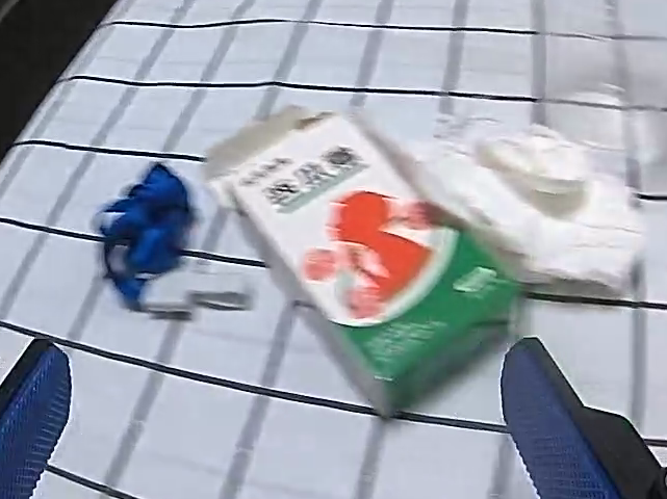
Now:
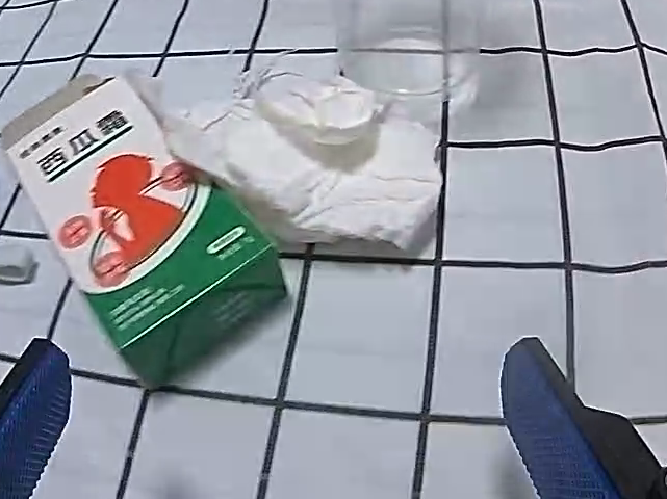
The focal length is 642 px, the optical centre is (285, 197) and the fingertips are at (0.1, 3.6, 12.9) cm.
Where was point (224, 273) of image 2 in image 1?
[481, 312]
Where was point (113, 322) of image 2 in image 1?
[371, 353]
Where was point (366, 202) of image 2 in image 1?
[584, 248]
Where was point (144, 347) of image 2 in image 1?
[398, 378]
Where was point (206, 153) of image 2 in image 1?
[445, 196]
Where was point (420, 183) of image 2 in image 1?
[627, 233]
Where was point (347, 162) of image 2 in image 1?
[558, 210]
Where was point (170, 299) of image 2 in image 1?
[433, 335]
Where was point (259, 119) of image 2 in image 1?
[479, 165]
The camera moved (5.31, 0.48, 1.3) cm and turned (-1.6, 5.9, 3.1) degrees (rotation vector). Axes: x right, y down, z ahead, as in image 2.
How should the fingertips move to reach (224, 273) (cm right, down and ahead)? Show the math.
Same point in image 1: (481, 312)
Lens distortion: small
Corrected for the turn = (481, 312) rotated by (1.6, -5.9, -3.1) degrees = (415, 282)
Shift in x = 415 - 224 = 191 px
Pixels from centre = 415 - 285 = 130 px
Depth = (focal length × move right - pixels from centre × move ahead) / shift = (642 × 5.31 - 130 × 1.3) / 191 = (3409.02 - 169) / 191 = 3240.02 / 191 = 17.0 cm
Right of the camera = (x - centre x) × depth / focal length = (224 - 285) × 17.0 / 642 = -1.6 cm
Down from the camera = (y - centre y) × depth / focal length = (273 - 197) × 17.0 / 642 = 2.0 cm
Offset = (right, down, depth) - fingertips = (-1.6, 2.0, 17.0) - (0.1, 3.6, 12.9) = (-1.7, -1.6, 4.1) cm
Between the fingers? no
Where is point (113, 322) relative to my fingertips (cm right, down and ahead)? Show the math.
Same point in image 1: (371, 353)
Lens distortion: small
Corrected for the turn = (371, 353) rotated by (1.6, -5.9, -3.1) degrees = (312, 330)
Shift in x = 312 - 113 = 199 px
Pixels from centre = 312 - 285 = 27 px
Depth = (focal length × move right - pixels from centre × move ahead) / shift = (642 × 5.31 - 27 × 1.3) / 199 = (3409.02 - 35.1) / 199 = 3373.92 / 199 = 17.0 cm
Right of the camera ≈ -4.7 cm
Down from the camera ≈ 3.4 cm
Offset = (right, down, depth) - fingertips = (-4.7, 3.4, 17.0) - (0.1, 3.6, 12.9) = (-4.8, -0.2, 4.1) cm
Between the fingers? no
